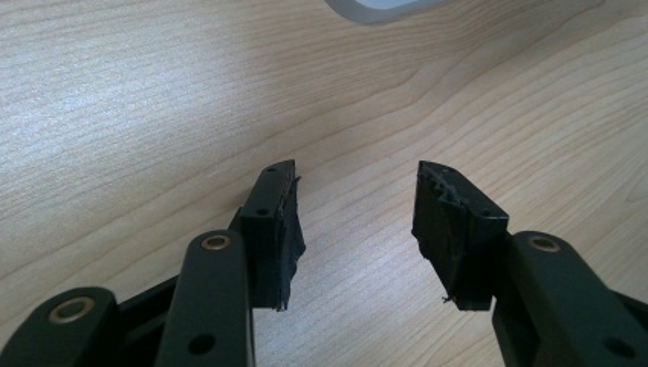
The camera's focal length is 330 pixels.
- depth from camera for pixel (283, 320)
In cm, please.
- 12.7 cm.
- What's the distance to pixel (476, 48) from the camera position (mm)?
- 163 mm.
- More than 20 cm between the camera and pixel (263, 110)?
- No.
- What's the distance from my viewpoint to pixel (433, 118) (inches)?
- 6.0 in.
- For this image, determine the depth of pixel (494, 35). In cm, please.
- 16.7 cm.
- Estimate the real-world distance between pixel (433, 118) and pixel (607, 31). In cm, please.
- 15.3 cm.
